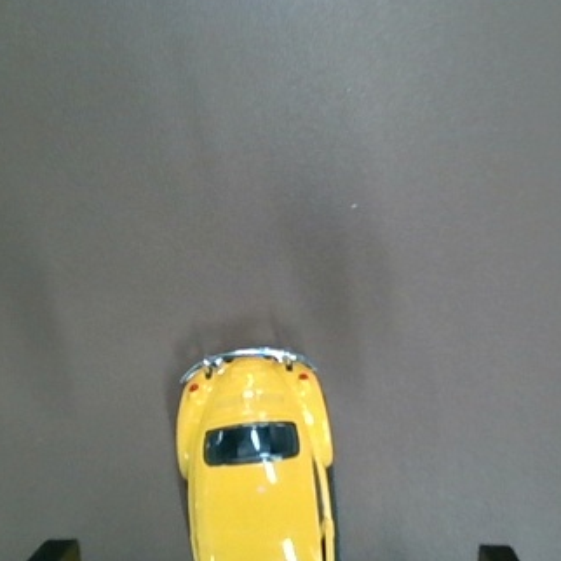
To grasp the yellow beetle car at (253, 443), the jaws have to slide left.
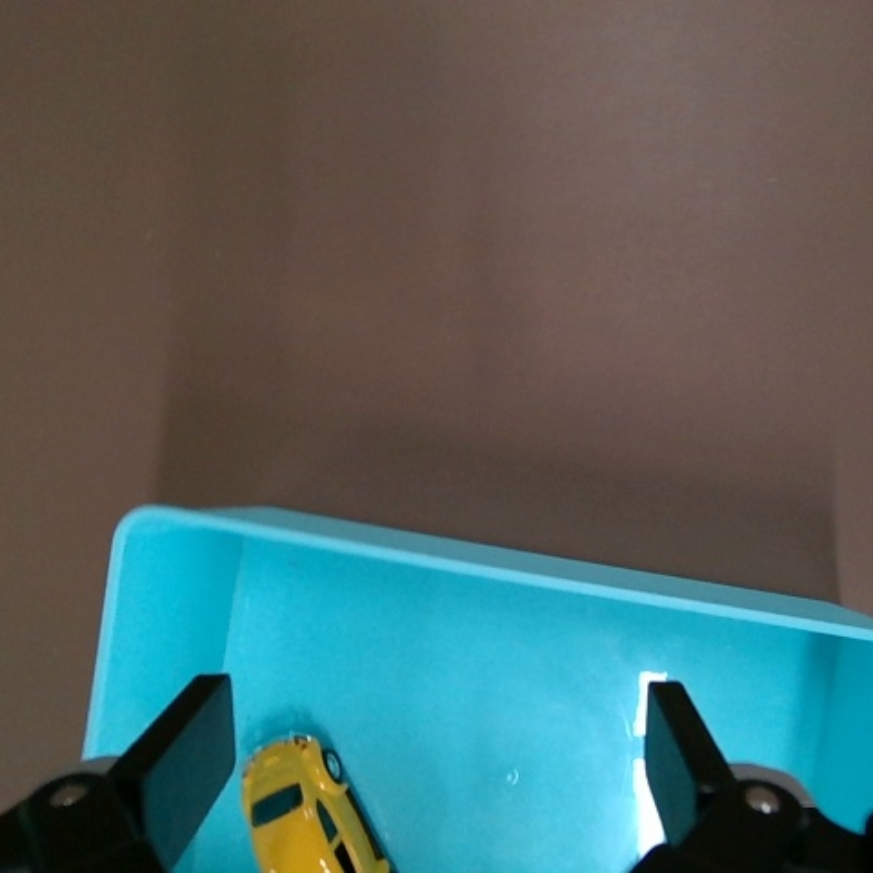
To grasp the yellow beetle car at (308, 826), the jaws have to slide left.
